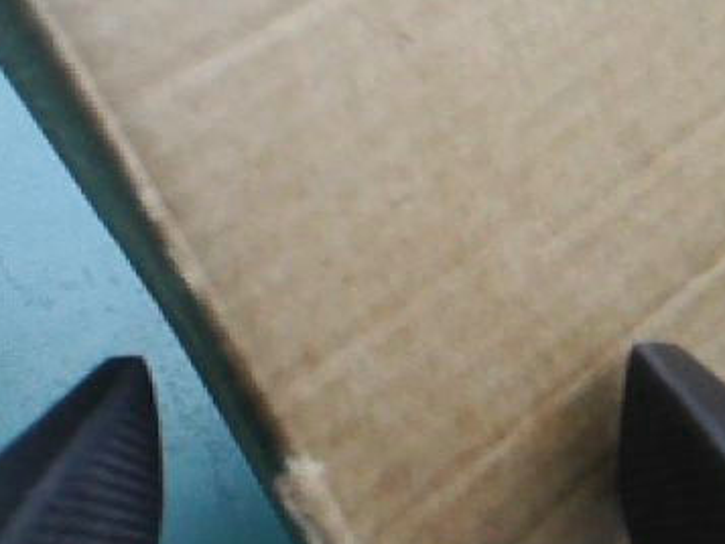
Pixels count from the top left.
Q1. How far must you still advance to be level with the box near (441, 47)?
A1. Approx. 1.3 cm

Q2. Across and up/down, how far is the box from where the TCP is pointing?
A2. 0.6 cm to the right, 4.3 cm up

